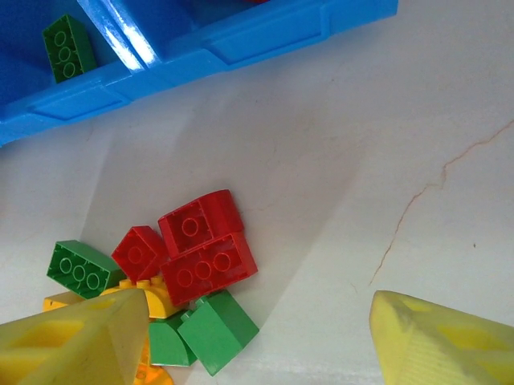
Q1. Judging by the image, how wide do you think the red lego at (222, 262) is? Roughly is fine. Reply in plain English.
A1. That'd be about 3 cm.

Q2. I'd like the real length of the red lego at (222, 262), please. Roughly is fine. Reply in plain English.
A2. It measures roughly 7 cm.

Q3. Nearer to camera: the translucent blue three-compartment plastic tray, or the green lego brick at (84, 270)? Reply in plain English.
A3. Going with the translucent blue three-compartment plastic tray.

